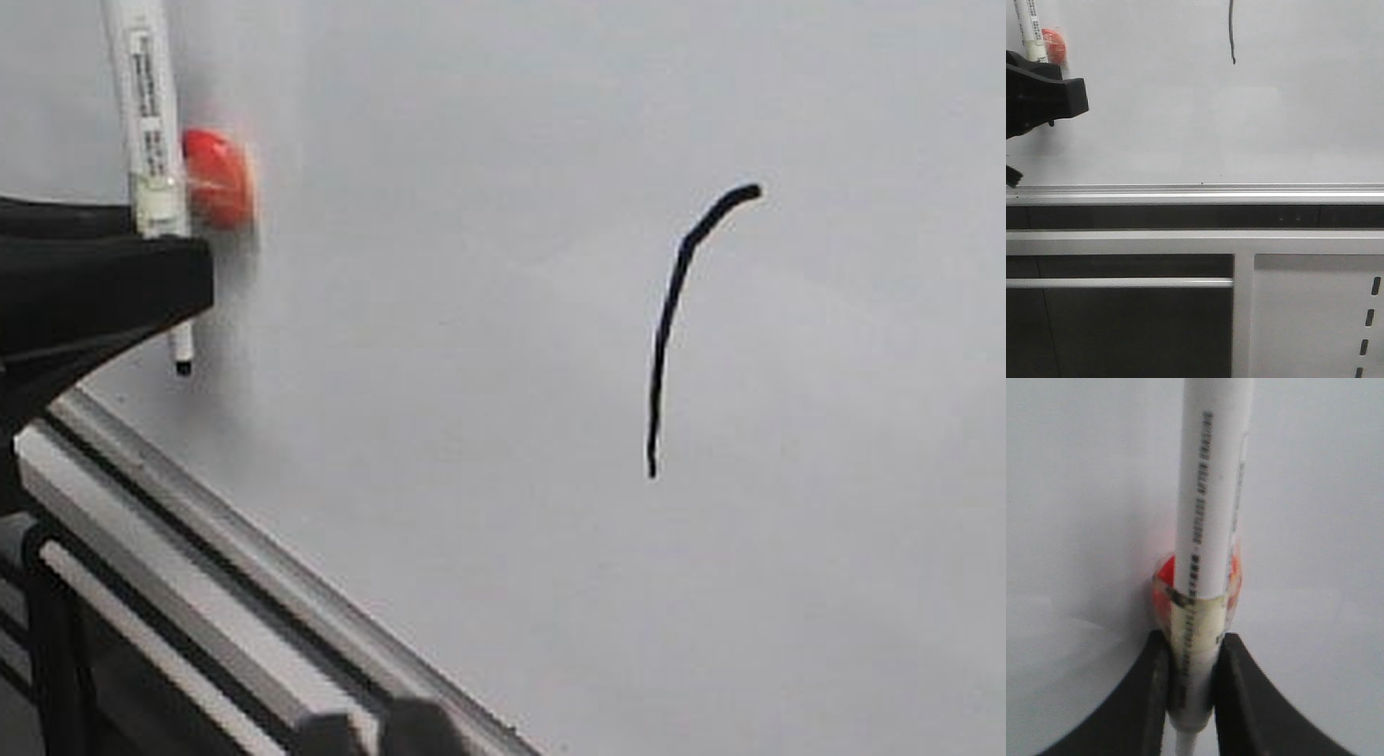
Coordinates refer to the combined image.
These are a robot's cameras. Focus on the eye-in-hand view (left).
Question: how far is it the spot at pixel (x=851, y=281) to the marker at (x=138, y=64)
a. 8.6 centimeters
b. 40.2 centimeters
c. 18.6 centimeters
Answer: c.

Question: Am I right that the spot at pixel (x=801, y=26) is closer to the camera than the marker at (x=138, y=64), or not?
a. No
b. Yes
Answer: b.

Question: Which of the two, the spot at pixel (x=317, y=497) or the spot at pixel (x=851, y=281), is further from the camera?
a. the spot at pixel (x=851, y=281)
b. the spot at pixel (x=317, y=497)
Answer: b.

